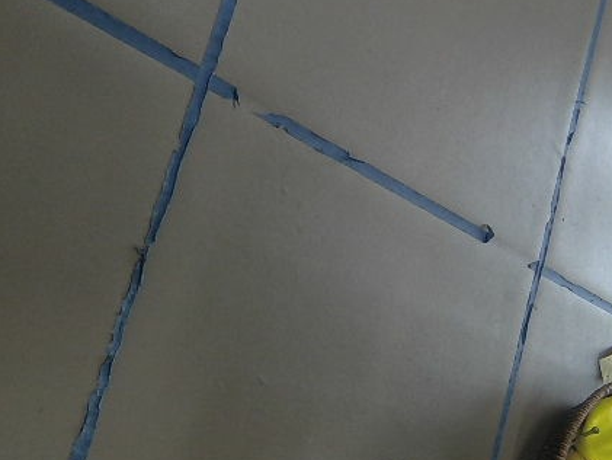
Q: Quick one: depth of the surface at (183, 303)?
A) 18.9 centimetres
B) 40.2 centimetres
A: B
Q: how far between the surface at (313, 268) and the surface at (159, 405)
A) 13.7 centimetres
B) 8.1 centimetres
C) 4.7 centimetres
A: A
Q: What depth would a depth sensor at the camera report for the surface at (159, 405)?
A) 83.5 centimetres
B) 57.3 centimetres
C) 39.4 centimetres
A: C
Q: Tell me how far into the scene the surface at (215, 326) sits, measured from the camera.
A) 41.6 centimetres
B) 21.8 centimetres
C) 6.0 centimetres
D) 11.4 centimetres
A: A
Q: i need the depth for the surface at (313, 268)
A) 5.6 centimetres
B) 11.4 centimetres
C) 46.4 centimetres
D) 23.0 centimetres
A: C
Q: What depth does the camera see the surface at (335, 268) at?
A) 95.0 centimetres
B) 23.9 centimetres
C) 189.5 centimetres
D) 47.6 centimetres
A: D
